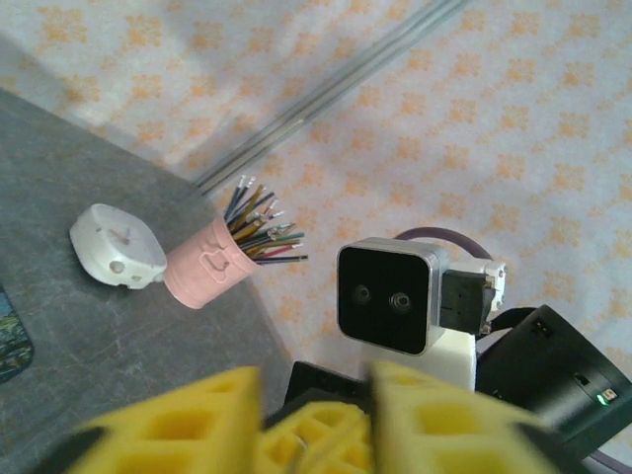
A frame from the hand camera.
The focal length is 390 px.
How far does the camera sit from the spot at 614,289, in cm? 61.2 cm
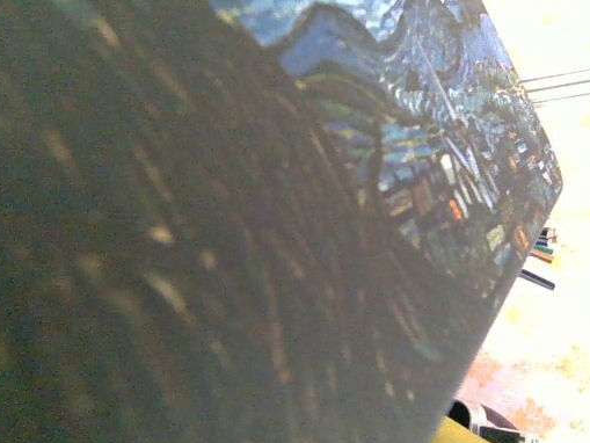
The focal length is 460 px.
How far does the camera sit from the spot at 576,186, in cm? 64.5 cm
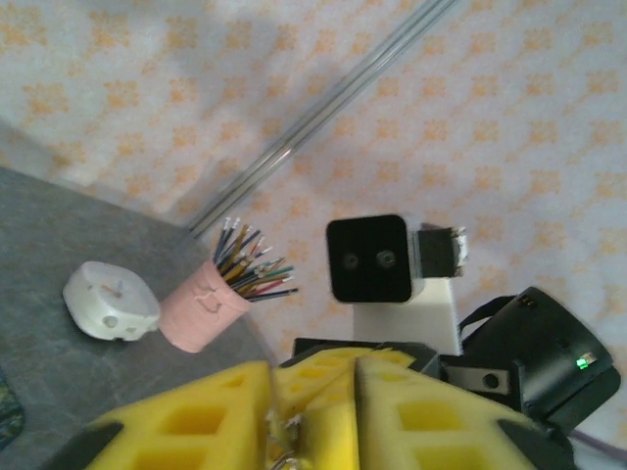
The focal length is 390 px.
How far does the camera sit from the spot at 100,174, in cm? 63.9 cm
